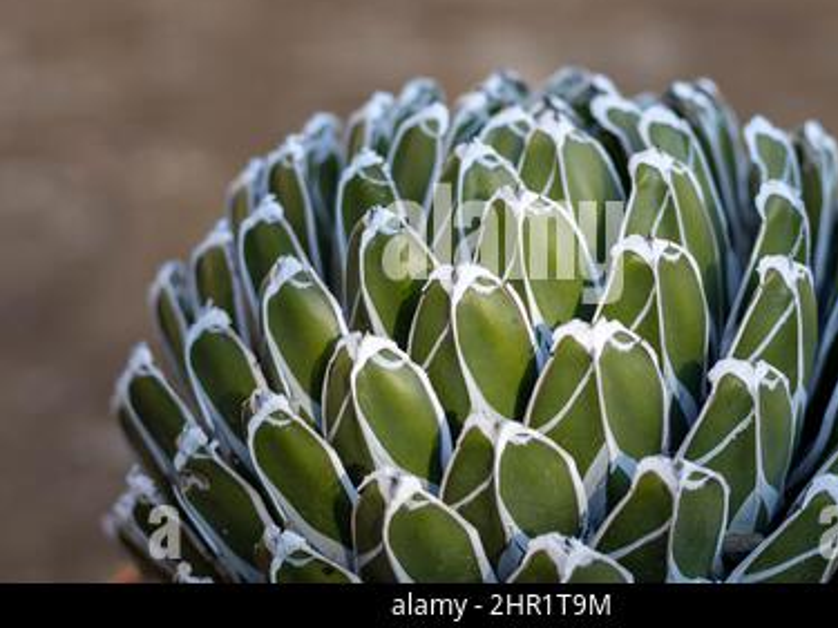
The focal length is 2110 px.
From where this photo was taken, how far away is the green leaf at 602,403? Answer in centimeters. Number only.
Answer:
56.6
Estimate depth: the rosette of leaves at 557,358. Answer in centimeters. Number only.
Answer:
56.5
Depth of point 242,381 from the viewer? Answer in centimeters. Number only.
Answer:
61.3
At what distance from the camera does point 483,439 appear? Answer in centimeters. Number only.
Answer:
56.3
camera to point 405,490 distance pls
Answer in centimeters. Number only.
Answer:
56.2
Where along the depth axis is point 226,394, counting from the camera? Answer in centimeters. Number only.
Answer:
61.6
